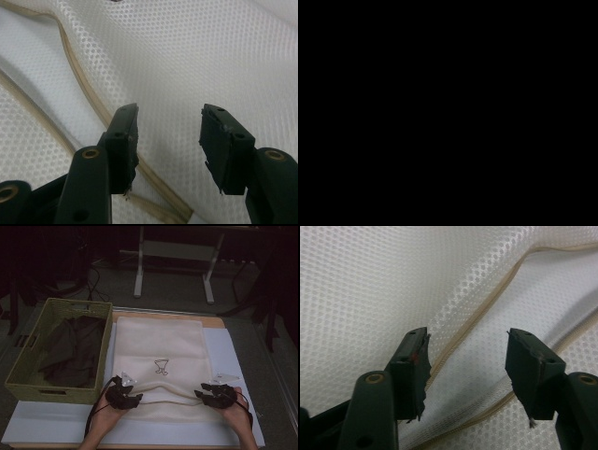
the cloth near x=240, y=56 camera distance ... 0.201 m
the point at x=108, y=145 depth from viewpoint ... 0.075 m
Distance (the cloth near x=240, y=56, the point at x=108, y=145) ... 0.179 m
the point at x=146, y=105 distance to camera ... 0.162 m
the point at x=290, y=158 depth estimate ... 0.067 m
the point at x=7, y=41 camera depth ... 0.200 m
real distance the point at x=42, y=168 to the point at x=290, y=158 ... 0.132 m
